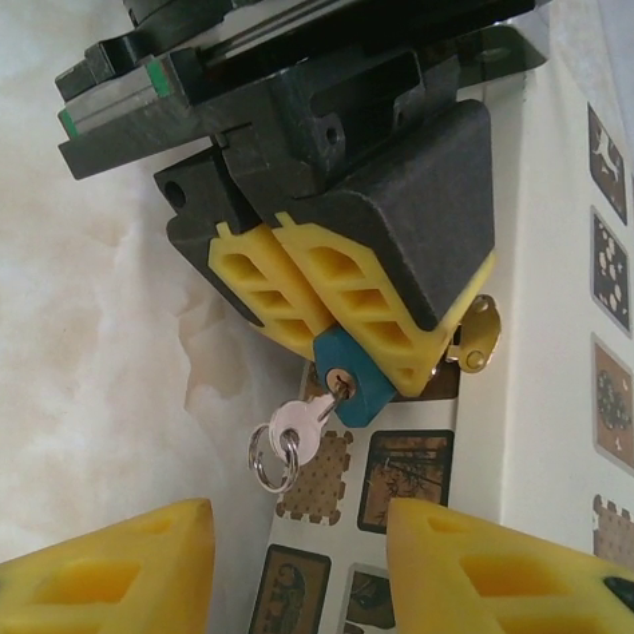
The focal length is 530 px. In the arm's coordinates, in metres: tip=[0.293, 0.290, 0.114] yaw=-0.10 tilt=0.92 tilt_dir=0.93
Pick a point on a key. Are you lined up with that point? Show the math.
Key: at (308, 419)
Spot straight below the gripper: (125, 507)
Error right in the image ~ 0.020 m
Error up in the image ~ 0.023 m
Image right, in the arm's axes = (cos(yaw), sin(yaw)) = (cos(-0.10), sin(-0.10)) = (0.995, -0.100)
Image up, in the arm's axes = (-sin(yaw), cos(yaw)) = (0.100, 0.995)
Move = error right * image right + error up * image up = 0.020 * (0.995, -0.100) + 0.023 * (0.100, 0.995) = (0.022, 0.021) m
Target = tip + move = (0.293, 0.290) + (0.022, 0.021) = (0.315, 0.311) m
Distance to move = sqrt(0.022**2 + 0.021**2) = 0.030 m
Lined up (within 0.02 m)? 0.030 >= 0.02, so no
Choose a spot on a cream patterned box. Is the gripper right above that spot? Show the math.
Cream patterned box: at (539, 241)
Spot straight below the gripper: (125, 507)
Error right in the image ~ 0.080 m
Error up in the image ~ 0.075 m
Image right, in the arm's axes = (cos(yaw), sin(yaw)) = (cos(-0.10), sin(-0.10)) = (0.995, -0.100)
Image up, in the arm's axes = (-sin(yaw), cos(yaw)) = (0.100, 0.995)
Move = error right * image right + error up * image up = 0.080 * (0.995, -0.100) + 0.075 * (0.100, 0.995) = (0.087, 0.067) m
Target = tip + move = (0.293, 0.290) + (0.087, 0.067) = (0.380, 0.357) m
Distance to move = sqrt(0.087**2 + 0.067**2) = 0.110 m
Lined up (within 0.02 m)? 0.110 >= 0.02, so no
